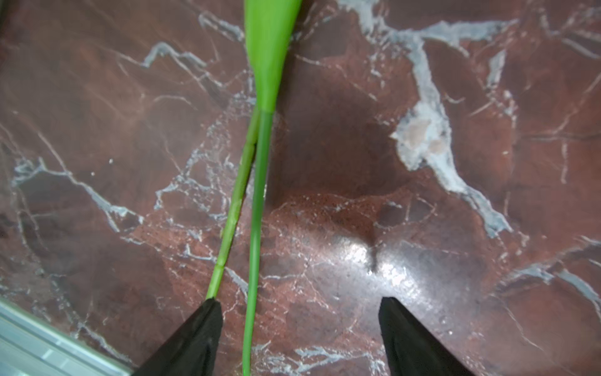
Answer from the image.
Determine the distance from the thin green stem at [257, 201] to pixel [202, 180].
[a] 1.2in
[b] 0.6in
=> [a]
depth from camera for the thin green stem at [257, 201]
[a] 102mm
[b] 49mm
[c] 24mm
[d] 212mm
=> [a]
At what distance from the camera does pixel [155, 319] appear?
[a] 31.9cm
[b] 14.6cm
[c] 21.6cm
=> [b]
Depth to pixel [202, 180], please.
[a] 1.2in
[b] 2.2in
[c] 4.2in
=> [c]
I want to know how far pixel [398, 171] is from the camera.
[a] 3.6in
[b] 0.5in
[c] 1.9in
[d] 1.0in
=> [a]
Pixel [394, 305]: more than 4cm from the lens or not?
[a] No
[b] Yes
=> [b]
